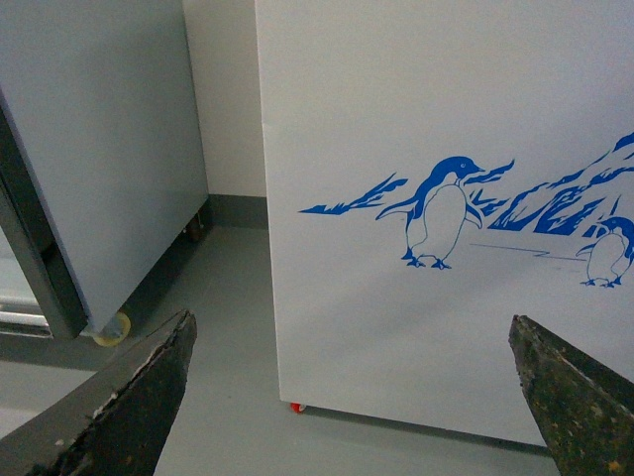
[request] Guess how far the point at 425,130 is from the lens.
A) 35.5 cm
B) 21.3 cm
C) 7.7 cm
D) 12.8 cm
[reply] A
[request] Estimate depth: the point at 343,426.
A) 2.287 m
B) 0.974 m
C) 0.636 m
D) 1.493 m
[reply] C
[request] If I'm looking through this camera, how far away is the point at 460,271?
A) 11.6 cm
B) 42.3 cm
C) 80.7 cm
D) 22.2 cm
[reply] B
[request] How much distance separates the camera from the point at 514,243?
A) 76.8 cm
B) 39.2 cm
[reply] B
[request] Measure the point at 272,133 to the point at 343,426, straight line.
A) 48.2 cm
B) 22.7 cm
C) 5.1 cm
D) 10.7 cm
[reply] A
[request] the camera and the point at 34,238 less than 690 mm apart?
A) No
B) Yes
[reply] B
